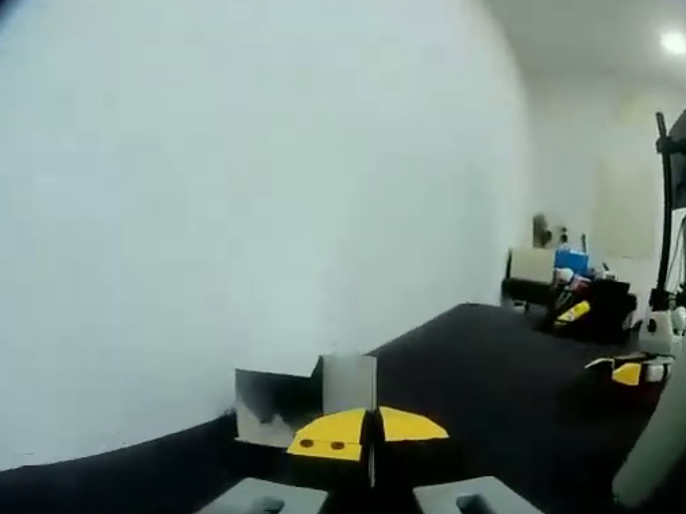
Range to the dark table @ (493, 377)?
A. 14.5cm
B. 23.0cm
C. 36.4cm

C.

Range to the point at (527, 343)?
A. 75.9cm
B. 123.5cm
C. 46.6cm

C.

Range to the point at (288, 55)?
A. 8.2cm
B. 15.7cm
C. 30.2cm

C.

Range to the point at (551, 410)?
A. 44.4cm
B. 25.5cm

B.

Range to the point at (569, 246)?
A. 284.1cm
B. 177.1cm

B.

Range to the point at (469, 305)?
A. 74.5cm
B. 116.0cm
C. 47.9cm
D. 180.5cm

A.

